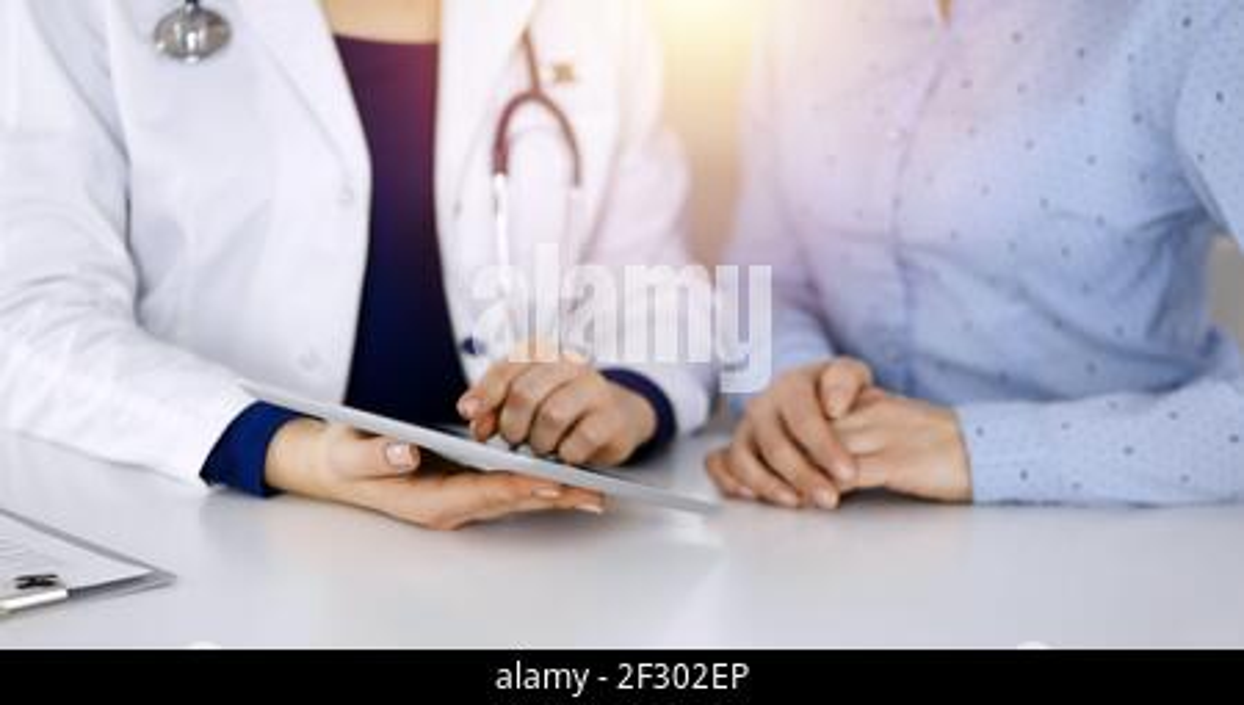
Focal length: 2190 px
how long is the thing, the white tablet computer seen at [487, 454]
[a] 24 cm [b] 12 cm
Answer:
a
